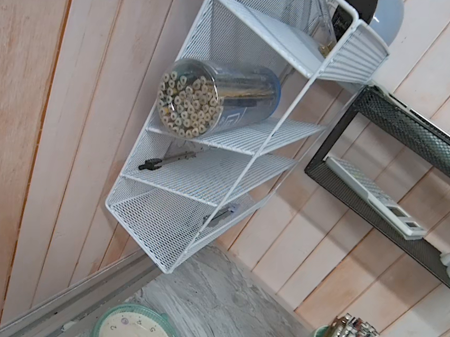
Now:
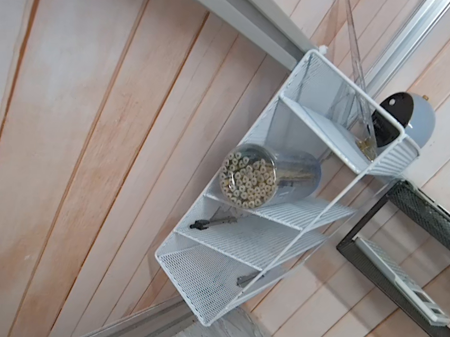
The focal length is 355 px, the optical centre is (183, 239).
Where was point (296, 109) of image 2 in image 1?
[237, 10]
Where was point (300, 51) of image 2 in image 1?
out of view
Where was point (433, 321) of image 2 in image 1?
[409, 236]
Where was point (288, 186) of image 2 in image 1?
[241, 107]
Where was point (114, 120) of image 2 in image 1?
[2, 44]
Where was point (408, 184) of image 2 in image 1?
[378, 90]
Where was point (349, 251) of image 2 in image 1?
[319, 173]
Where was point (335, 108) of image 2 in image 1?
[290, 9]
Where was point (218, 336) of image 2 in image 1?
[193, 280]
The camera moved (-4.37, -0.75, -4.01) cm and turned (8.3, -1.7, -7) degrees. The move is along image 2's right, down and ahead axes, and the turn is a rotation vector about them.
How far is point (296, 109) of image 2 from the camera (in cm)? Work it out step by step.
Same point in image 1: (237, 10)
Lens distortion: small, but non-square pixels can throw off triangulation
Depth by eye ≈ 37.5 cm
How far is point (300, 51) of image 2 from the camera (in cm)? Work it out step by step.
Same point in image 1: out of view, so can't triangulate
Depth by eye ≈ 36.3 cm
